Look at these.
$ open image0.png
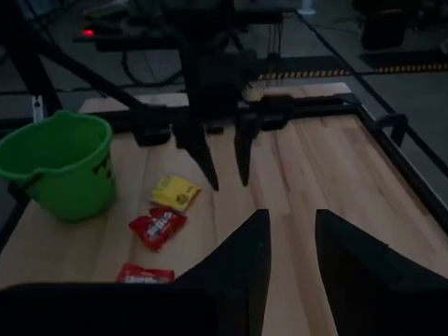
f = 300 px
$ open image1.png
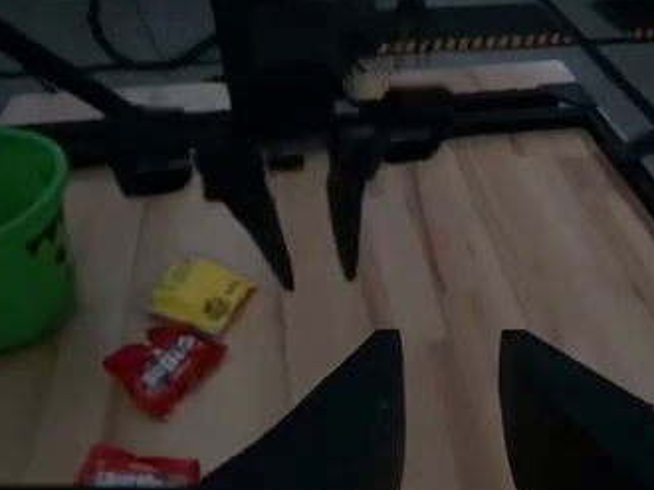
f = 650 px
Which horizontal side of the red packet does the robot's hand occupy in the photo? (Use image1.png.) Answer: right
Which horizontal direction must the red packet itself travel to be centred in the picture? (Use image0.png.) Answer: right
